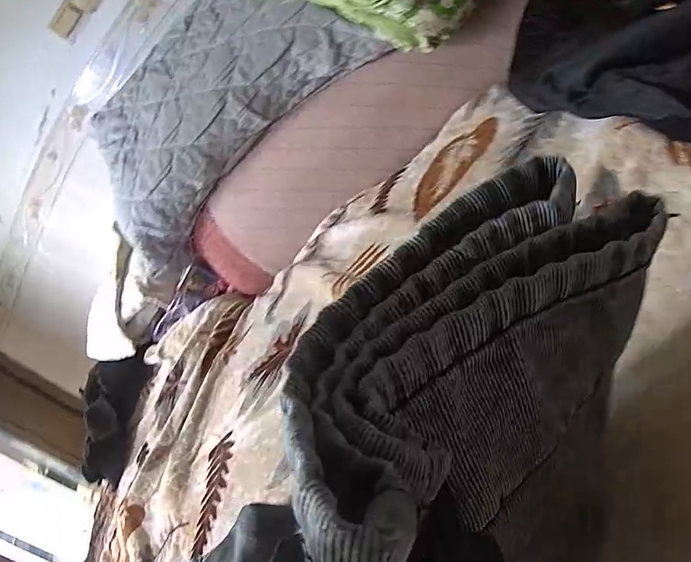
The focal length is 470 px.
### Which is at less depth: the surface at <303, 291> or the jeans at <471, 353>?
the jeans at <471, 353>

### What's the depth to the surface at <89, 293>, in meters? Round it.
1.23 m

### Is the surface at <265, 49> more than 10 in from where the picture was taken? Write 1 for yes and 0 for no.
1

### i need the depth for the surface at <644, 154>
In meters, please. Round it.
0.30 m

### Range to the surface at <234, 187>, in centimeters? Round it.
78 cm

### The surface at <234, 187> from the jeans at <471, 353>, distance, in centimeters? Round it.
73 cm

